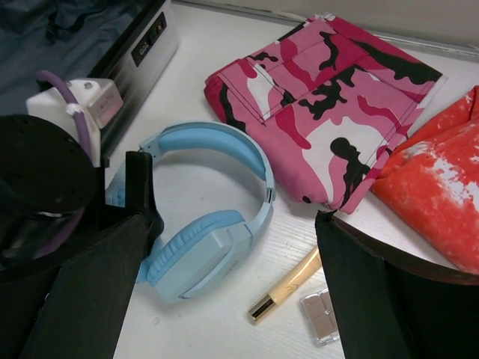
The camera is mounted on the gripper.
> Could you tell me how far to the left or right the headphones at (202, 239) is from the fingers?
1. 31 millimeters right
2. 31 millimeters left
2. 31 millimeters left
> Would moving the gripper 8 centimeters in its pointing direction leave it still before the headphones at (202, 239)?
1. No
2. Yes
1. No
